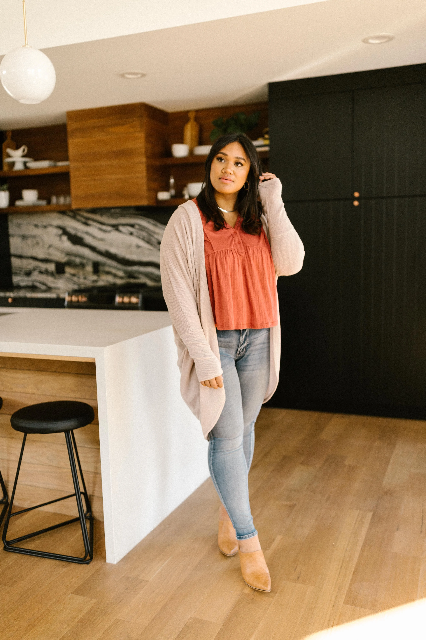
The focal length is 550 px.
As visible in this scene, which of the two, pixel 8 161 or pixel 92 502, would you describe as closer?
pixel 92 502

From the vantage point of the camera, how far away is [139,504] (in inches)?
85.6

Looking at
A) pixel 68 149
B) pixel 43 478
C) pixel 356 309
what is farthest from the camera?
pixel 68 149

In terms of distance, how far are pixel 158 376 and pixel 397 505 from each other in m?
1.19

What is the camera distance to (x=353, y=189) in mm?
3529

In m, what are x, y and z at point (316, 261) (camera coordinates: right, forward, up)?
(0.68, 3.66, 0.39)

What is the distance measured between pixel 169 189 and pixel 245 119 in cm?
88

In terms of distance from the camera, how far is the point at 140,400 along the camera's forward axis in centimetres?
217

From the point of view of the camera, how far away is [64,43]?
8.84ft

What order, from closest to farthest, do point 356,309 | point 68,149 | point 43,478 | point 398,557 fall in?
point 398,557 < point 43,478 < point 356,309 < point 68,149

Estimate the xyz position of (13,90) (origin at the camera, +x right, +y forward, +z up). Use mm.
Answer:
(-697, 1933, 799)

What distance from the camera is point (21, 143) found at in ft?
16.3

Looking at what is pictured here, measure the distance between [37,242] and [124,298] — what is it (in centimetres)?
143

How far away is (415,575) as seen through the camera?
1898 millimetres

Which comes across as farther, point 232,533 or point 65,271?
point 65,271

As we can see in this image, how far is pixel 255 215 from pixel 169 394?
913 mm

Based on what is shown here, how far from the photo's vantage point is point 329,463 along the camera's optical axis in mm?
2908

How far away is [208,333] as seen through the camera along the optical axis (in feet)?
6.06

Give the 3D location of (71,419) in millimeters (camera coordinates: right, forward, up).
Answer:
(-495, 1937, -347)

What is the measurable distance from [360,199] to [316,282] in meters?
0.59

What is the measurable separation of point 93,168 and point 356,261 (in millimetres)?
2105

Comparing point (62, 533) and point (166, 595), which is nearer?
point (166, 595)

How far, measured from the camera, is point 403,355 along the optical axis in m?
3.55
